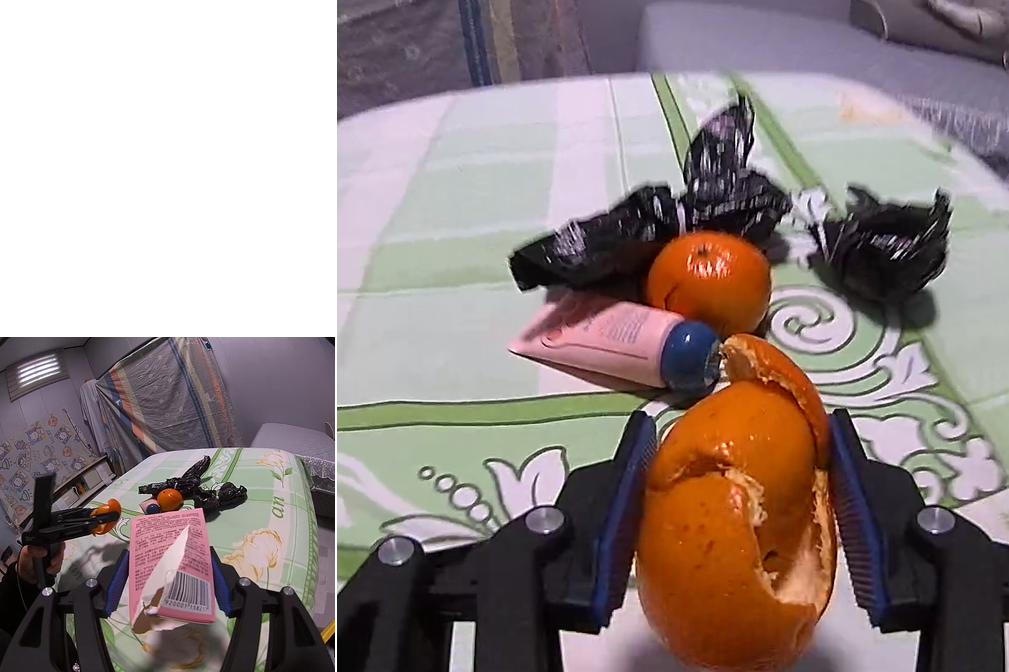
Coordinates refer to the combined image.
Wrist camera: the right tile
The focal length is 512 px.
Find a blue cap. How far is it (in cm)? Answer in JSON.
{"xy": [689, 356], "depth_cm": 21.7}
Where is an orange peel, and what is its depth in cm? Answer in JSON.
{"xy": [742, 534], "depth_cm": 8.0}
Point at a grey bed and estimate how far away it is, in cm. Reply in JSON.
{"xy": [908, 53], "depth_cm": 145.8}
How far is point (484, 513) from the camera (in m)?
0.166
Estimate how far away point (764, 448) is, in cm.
9.5
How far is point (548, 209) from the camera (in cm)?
32.5
